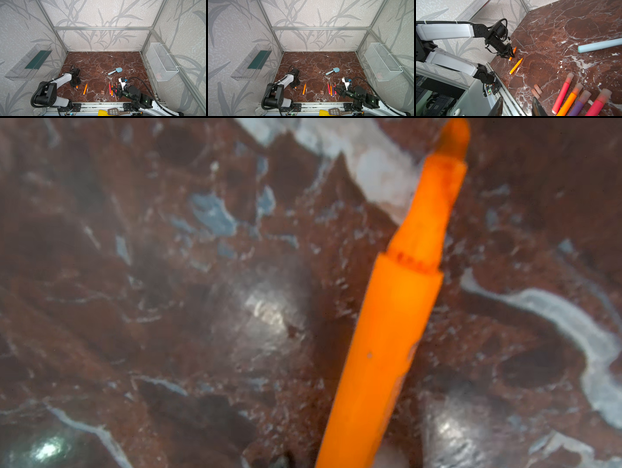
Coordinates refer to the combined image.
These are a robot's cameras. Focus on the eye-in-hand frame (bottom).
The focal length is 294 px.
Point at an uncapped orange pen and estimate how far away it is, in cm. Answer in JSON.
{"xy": [387, 354], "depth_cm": 6.7}
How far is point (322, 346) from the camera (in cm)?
8.0
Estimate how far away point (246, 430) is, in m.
0.092
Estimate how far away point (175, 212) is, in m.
0.070
